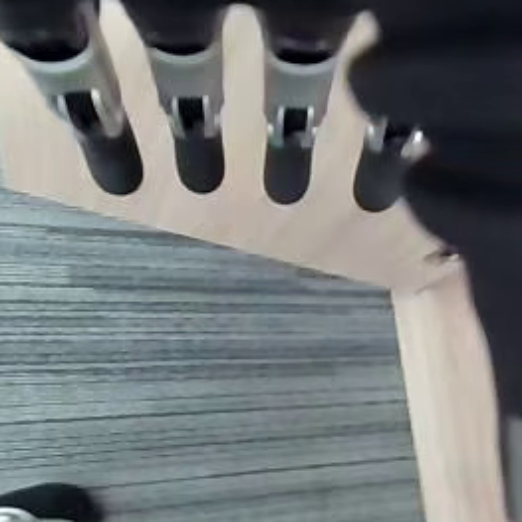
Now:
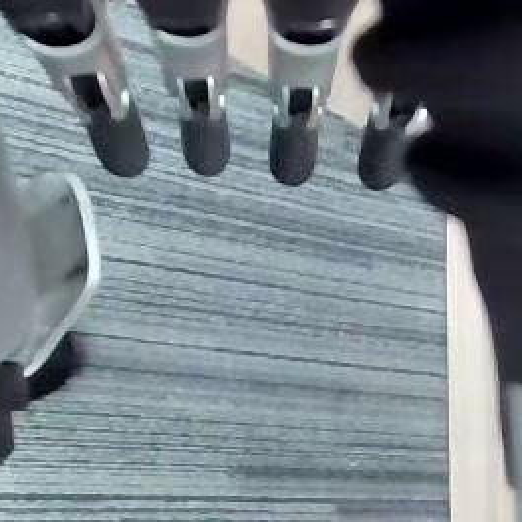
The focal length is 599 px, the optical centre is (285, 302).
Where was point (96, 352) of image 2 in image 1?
[111, 500]
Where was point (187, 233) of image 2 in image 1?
[173, 380]
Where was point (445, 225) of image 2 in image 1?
[397, 321]
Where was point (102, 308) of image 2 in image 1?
[111, 461]
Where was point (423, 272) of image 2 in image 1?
[383, 369]
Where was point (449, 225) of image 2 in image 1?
[400, 321]
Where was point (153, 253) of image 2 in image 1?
[147, 404]
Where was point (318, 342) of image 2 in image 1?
[297, 450]
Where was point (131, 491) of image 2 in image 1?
out of view
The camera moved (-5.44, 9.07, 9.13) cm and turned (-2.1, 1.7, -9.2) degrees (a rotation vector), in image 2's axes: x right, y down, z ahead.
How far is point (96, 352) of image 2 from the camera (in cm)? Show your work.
In image 1: (111, 500)
Lens distortion: small
Corrected for the turn = (111, 500) rotated by (2.1, -1.7, 9.2) degrees = (66, 446)
Parallax in y = 446 - 352 = 94 px
Pixels from centre = 446 - 302 = 144 px
Depth = (focal length × move down - pixels from centre × move ahead) / parallax = (599 × 9.07 - 144 × 9.13) / 94 = (5432.93 - 1314.72) / 94 = 4118.21 / 94 = 43.8 cm
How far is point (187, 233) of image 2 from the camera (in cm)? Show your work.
In image 1: (173, 380)
Lens distortion: small
Corrected for the turn = (173, 380) rotated by (2.1, -1.7, 9.2) degrees = (146, 338)
Parallax in y = 338 - 233 = 105 px
Pixels from centre = 338 - 302 = 36 px
Depth = (focal length × move down - pixels from centre × move ahead) / parallax = (599 × 9.07 - 36 × 9.13) / 105 = (5432.93 - 328.68) / 105 = 5104.25 / 105 = 48.6 cm
